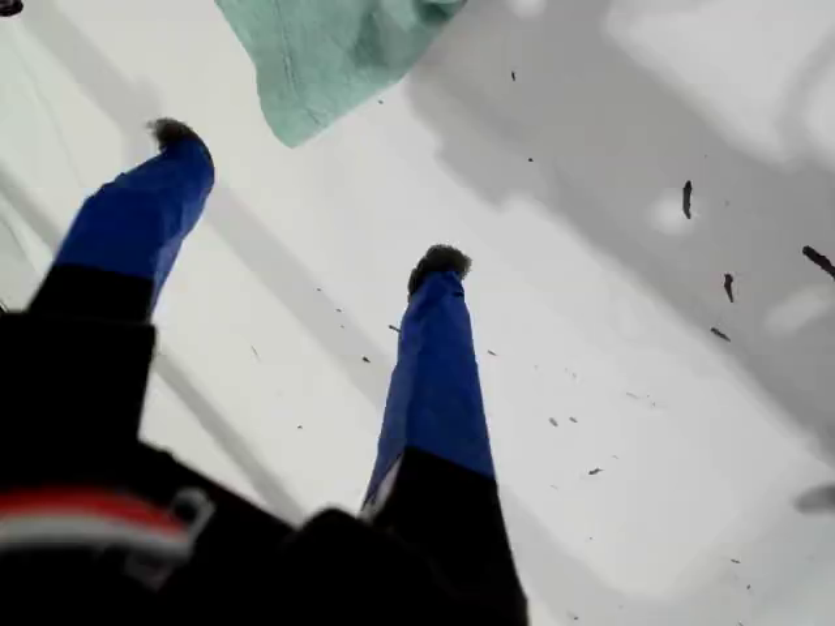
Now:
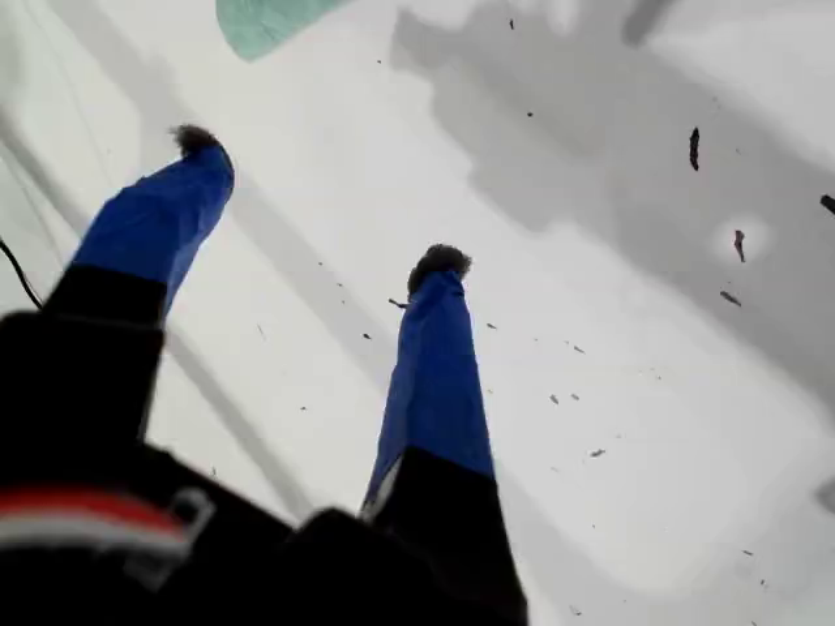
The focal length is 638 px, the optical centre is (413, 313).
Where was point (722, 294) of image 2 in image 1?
[712, 330]
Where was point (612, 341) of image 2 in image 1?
[608, 369]
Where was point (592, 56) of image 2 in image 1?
[590, 112]
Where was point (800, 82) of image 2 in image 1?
[785, 144]
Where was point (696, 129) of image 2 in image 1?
[688, 182]
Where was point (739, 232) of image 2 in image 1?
[728, 276]
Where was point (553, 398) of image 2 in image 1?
[552, 420]
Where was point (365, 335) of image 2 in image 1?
[364, 358]
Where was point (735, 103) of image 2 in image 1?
[725, 160]
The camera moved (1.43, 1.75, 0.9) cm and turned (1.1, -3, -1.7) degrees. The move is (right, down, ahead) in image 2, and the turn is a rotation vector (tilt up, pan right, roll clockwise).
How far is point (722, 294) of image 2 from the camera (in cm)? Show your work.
Match in image 1: (712, 330)
Lens distortion: small
With the camera's turn undone = (712, 330) rotated by (-1.1, 3, 1.7) degrees = (753, 352)
Disparity in y = 352 - 294 = 58 px
Pixels from centre = 352 - 313 = 39 px
Depth = (focal length · move down - pixels from centre · move ahead) / disparity = (638 · 1.75 - 39 · 0.9) / 58 = (1116.5 - 35.1) / 58 = 1081.4 / 58 = 18.6 cm
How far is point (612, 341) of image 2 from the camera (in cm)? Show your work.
Match in image 1: (608, 369)
Lens distortion: small
With the camera's turn undone = (608, 369) rotated by (-1.1, 3, 1.7) degrees = (644, 389)
Disparity in y = 389 - 341 = 48 px
Pixels from centre = 389 - 313 = 76 px
Depth = (focal length · move down - pixels from centre · move ahead) / disparity = (638 · 1.75 - 76 · 0.9) / 48 = (1116.5 - 68.4) / 48 = 1048.1 / 48 = 21.8 cm
